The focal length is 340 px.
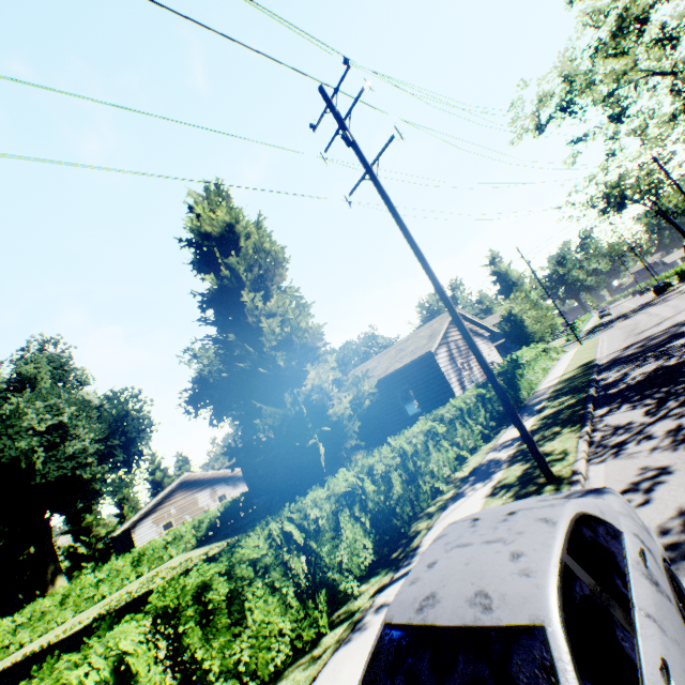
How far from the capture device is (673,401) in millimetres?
8648

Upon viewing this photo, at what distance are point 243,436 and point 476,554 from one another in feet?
173

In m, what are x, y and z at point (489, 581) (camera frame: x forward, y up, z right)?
(2.43, -1.69, 1.04)

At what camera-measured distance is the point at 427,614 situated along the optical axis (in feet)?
8.09

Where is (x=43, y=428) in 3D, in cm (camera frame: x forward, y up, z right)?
(2656, -668, -2320)

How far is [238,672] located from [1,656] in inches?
1000

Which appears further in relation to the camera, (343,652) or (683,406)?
(683,406)

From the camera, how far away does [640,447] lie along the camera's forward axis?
7125mm

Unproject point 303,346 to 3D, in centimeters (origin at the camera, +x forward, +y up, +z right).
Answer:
(1875, -21, -214)

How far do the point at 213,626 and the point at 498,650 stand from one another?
4.49 m

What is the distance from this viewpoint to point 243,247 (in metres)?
20.3

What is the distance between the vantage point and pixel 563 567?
7.73 feet

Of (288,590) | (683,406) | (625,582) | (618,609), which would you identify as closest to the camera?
(618,609)

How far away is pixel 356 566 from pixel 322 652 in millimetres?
1613

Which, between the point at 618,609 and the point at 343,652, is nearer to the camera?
the point at 618,609

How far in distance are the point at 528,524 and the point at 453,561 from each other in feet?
2.32

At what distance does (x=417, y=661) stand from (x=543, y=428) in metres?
11.3

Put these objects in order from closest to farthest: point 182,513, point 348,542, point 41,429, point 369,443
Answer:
point 348,542 → point 369,443 → point 41,429 → point 182,513

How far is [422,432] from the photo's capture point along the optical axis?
36.0 ft

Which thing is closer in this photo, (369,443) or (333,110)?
(333,110)

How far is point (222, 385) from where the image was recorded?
20.4 meters

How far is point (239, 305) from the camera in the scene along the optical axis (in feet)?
62.1

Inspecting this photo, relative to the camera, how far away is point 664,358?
1343 cm
